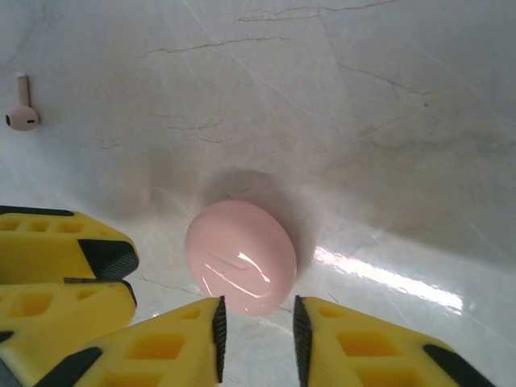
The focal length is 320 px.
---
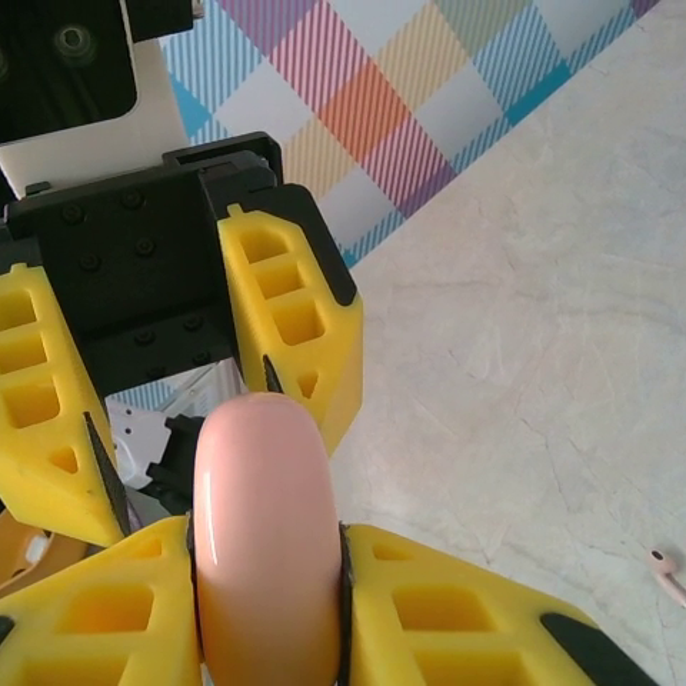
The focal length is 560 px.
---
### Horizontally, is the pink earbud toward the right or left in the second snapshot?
right

